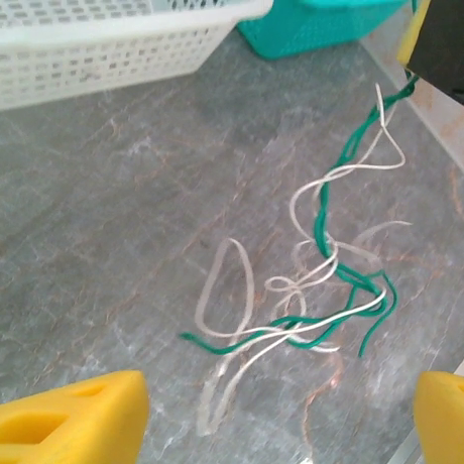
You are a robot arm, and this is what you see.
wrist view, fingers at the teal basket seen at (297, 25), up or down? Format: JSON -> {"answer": "up"}
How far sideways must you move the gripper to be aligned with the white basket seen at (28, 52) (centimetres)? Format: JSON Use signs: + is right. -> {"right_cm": -15}
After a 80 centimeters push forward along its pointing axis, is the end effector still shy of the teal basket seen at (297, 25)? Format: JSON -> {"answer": false}
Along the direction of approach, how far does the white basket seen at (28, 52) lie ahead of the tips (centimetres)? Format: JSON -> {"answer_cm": 19}
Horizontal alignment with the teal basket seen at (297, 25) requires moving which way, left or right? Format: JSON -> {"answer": "right"}
